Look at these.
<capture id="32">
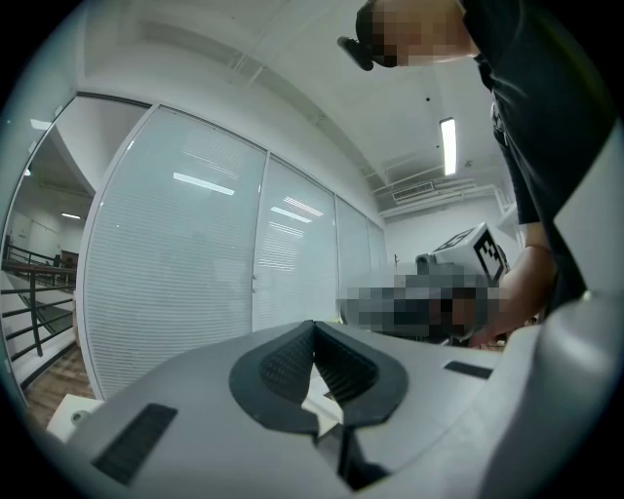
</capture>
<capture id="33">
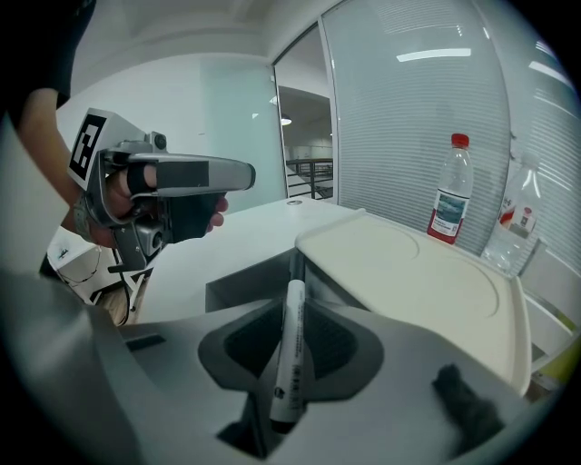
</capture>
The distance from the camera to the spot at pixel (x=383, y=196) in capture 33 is 2.7 ft.
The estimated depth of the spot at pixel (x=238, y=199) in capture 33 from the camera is 5.2 ft.
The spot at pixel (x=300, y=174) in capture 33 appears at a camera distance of 7.8 ft.
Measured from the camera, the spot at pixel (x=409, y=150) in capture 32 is 7.0 ft away.
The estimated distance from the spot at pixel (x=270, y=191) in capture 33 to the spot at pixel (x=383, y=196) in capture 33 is 4.4 ft.
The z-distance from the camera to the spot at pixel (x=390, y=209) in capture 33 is 2.7 ft.
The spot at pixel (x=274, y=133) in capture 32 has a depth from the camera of 4.6 ft.
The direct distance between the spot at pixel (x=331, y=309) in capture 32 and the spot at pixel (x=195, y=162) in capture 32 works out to 6.2 ft.
